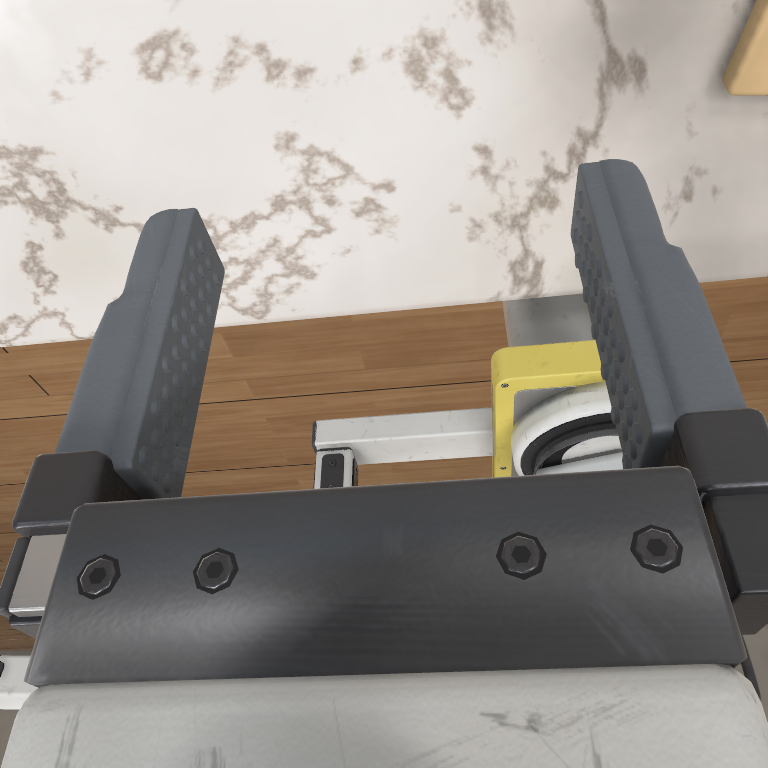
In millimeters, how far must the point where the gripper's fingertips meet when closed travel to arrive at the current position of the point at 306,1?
290

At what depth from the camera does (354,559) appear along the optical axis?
6.8cm

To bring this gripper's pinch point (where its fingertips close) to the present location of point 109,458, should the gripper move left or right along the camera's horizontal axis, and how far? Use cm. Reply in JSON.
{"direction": "left", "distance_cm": 3.9}

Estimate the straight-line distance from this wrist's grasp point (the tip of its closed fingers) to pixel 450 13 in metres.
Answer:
0.291

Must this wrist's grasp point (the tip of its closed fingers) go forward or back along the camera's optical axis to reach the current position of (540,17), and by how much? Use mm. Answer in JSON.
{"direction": "forward", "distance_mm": 235}

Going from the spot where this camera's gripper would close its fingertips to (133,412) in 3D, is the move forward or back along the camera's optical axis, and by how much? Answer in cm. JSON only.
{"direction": "back", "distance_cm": 3.0}

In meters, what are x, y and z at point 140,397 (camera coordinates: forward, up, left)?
(0.098, -0.002, 0.036)

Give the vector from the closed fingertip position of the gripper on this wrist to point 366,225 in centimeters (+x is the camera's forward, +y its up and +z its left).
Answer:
(35.4, 8.3, 1.3)

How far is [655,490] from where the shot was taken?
0.223 feet

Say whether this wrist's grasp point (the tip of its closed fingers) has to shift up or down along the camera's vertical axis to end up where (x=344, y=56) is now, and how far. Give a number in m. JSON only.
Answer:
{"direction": "up", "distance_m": 0.156}

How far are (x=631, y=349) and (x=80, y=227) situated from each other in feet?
1.570

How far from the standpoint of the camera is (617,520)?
0.067 m

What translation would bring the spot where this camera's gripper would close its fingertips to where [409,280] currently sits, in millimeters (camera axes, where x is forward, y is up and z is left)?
(400, 51, -20)

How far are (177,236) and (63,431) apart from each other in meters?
0.041

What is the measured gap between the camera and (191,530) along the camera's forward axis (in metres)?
0.073

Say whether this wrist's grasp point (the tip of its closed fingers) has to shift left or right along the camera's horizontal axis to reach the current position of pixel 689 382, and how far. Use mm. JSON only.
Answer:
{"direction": "right", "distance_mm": 39}

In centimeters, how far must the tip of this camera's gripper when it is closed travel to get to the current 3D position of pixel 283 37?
29.8

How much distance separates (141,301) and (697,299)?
0.086 m

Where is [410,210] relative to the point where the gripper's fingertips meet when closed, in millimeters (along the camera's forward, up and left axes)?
(343, 91, -18)

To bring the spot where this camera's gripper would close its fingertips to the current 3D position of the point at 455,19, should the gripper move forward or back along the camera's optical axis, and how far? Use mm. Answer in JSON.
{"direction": "forward", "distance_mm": 236}
